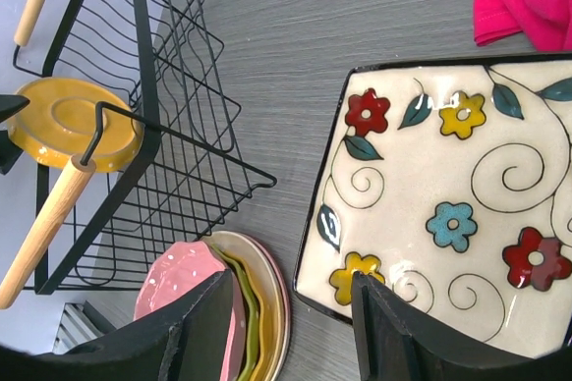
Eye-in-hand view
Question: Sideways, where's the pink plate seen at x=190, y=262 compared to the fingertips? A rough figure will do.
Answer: 118 mm to the left

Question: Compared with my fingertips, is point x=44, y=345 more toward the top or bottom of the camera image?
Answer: bottom

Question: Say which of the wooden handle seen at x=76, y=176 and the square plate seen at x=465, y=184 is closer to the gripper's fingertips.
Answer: the square plate

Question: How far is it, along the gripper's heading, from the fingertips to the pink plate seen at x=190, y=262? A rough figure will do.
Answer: 166 mm

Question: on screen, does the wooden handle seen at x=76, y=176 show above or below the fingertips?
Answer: above

